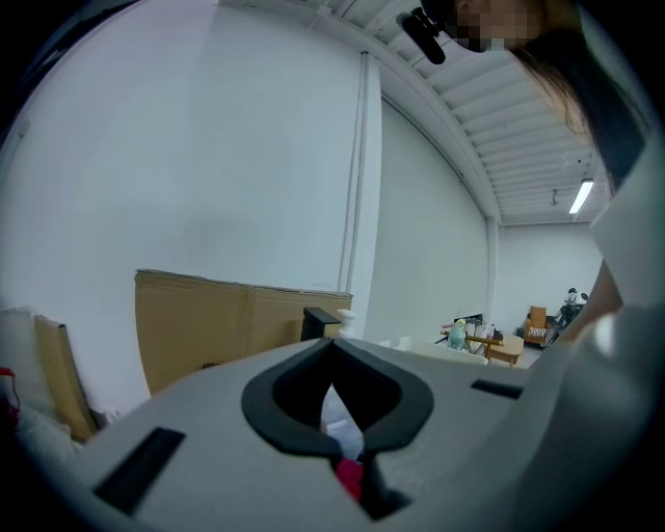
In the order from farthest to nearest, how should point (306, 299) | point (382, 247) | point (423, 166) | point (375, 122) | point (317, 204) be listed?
point (423, 166) → point (382, 247) → point (375, 122) → point (317, 204) → point (306, 299)

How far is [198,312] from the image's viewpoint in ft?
0.989

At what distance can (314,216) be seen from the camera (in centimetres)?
47.9

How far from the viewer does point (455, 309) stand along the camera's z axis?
1.519 m

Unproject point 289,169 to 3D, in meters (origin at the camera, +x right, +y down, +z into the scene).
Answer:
(-0.132, -0.291, 0.437)

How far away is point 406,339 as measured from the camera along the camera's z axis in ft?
2.103

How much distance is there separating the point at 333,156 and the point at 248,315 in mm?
591

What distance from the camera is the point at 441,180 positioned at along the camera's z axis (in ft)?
4.390

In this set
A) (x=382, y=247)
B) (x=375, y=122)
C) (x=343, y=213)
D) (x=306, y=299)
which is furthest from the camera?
(x=382, y=247)

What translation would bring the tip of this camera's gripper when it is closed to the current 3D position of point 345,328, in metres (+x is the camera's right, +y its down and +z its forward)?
(0.026, 0.108, 0.256)

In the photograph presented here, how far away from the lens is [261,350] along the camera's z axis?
36.4cm

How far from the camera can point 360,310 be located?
53.4 cm

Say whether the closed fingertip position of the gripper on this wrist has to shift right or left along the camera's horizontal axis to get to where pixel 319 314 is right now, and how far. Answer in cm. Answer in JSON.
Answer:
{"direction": "left", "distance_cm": 3.5}

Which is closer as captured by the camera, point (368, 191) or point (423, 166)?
point (368, 191)

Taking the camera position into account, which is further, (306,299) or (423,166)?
(423,166)

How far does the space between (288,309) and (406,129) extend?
5.582 feet

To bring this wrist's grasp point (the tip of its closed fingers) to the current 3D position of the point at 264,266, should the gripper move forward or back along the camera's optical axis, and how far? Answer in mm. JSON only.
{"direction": "forward", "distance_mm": 295}

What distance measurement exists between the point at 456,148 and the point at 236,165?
2356mm

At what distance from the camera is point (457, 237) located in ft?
4.953

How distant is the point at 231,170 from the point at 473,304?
10.300 ft

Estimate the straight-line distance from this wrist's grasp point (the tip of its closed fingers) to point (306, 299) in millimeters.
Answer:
332

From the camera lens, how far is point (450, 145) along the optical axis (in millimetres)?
1351

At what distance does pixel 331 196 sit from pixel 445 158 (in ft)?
6.537

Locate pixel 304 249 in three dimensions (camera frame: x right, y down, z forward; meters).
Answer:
(-0.081, -0.040, 0.464)

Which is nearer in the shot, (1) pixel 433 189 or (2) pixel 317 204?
(2) pixel 317 204

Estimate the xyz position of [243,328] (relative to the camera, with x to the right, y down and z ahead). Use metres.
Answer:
(-0.222, 0.166, 0.348)

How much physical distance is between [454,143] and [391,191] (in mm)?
1505
